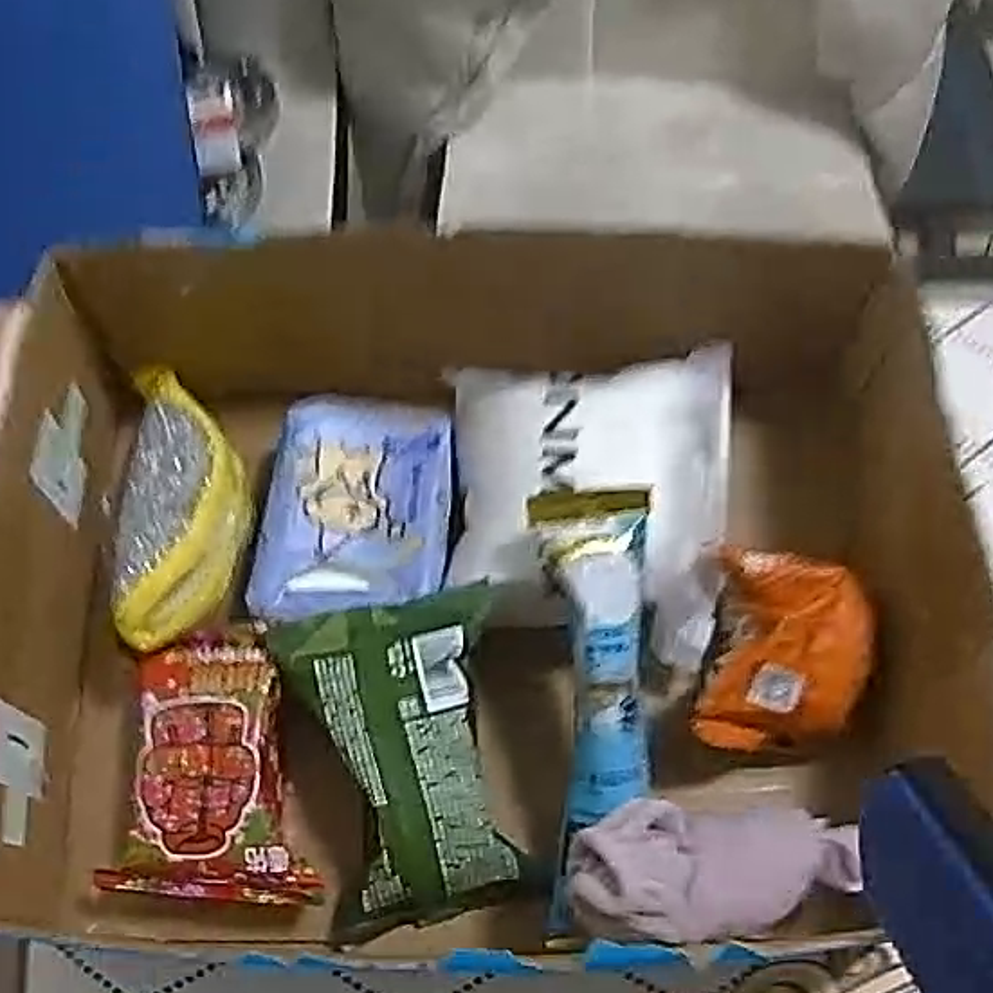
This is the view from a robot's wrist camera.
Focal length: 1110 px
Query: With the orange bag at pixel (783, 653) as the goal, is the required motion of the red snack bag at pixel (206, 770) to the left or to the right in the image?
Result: right
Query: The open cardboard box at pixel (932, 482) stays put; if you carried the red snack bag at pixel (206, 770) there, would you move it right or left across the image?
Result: right
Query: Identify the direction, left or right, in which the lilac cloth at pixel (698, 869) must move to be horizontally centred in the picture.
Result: left
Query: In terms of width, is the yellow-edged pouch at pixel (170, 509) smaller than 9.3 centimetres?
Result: Yes.
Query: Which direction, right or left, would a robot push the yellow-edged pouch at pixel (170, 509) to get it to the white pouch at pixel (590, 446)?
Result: right
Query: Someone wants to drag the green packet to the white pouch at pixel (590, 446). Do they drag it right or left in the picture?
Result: right
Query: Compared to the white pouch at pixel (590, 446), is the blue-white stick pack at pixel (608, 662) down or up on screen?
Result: down
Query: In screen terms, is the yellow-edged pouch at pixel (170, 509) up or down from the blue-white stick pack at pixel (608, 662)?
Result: up
